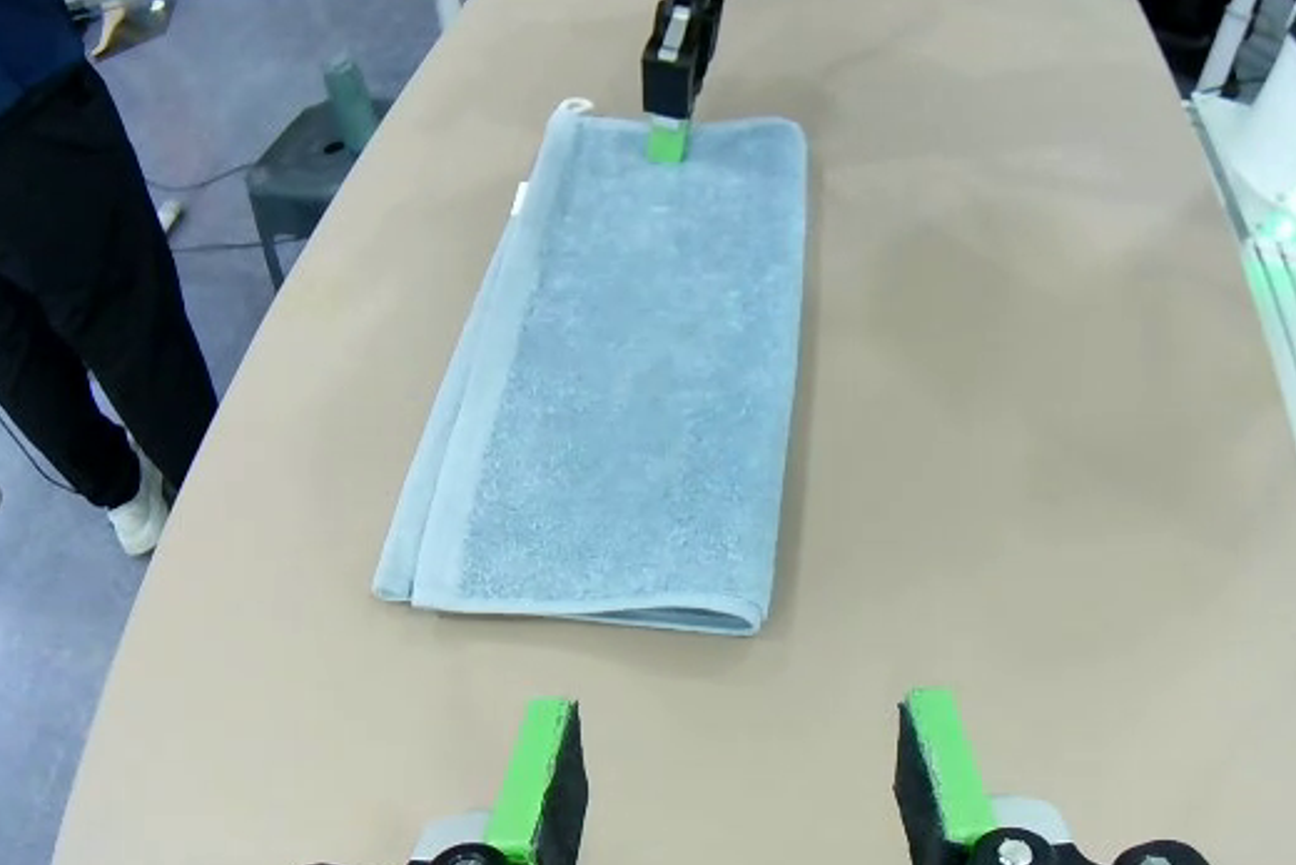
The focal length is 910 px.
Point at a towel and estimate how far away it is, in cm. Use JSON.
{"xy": [601, 457], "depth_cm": 43.0}
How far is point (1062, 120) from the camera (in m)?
0.587
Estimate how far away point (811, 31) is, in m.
0.640
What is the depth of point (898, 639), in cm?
38.4
